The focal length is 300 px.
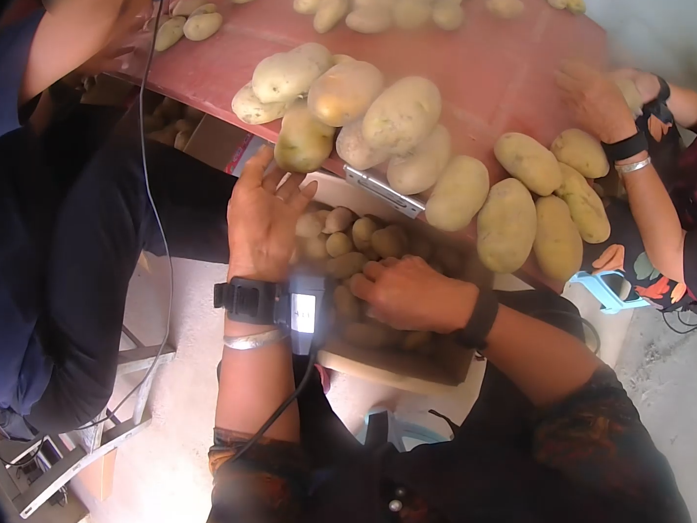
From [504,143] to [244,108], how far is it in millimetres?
310

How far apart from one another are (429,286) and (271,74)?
0.271 m

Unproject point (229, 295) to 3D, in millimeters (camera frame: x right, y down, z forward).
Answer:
(-99, 27, 234)

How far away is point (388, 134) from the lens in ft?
0.844

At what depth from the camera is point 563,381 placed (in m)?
0.227

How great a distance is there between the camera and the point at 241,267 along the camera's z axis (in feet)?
0.776

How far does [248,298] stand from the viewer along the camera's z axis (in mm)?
231

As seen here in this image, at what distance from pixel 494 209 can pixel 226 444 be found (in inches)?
14.03

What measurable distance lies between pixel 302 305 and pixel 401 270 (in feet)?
0.387

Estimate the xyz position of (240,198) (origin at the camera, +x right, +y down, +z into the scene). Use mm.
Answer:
(-92, -53, 238)

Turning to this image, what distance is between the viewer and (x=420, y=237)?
0.636 m

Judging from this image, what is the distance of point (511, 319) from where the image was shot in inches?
9.97

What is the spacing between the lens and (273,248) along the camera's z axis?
0.817 ft

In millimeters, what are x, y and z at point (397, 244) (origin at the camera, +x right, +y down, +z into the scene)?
(90, -33, 556)

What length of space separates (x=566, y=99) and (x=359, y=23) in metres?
0.311

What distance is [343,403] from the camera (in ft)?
2.307

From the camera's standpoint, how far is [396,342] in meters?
0.580
